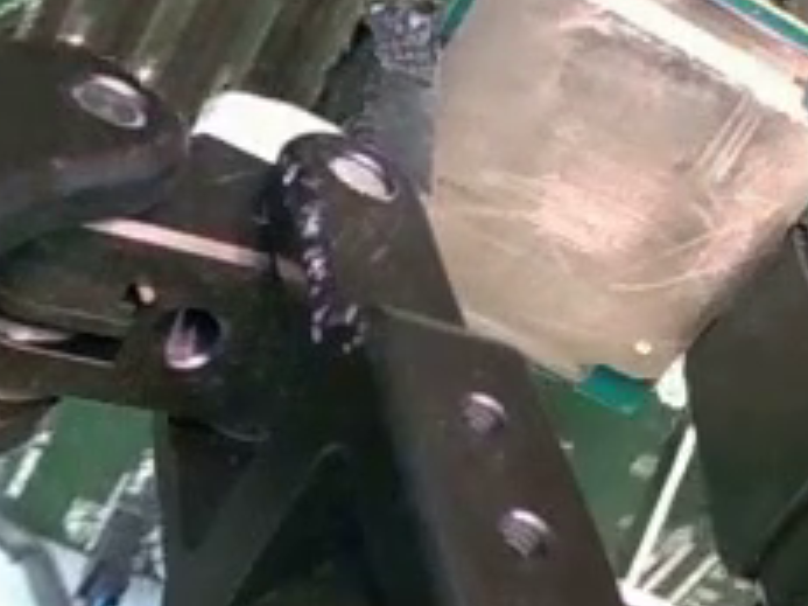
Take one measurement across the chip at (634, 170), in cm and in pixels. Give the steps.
True size ≈ 4.0 cm
Edges: (439, 55), (761, 246)
Size in pixels = √((761 − 439)² + (246 − 55)²) = 374 px
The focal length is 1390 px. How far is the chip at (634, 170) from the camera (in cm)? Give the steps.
Distance from the camera = focal length × true size / size in pixels = 1390 × 4.0 / 374 = 14.9 cm
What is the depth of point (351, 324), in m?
0.093
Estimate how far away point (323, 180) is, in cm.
11.1
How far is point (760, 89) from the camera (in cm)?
14.0
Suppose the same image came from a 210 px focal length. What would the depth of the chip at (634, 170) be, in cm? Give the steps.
Distance from the camera = focal length × true size / size in pixels = 210 × 4.0 / 374 = 2.2 cm
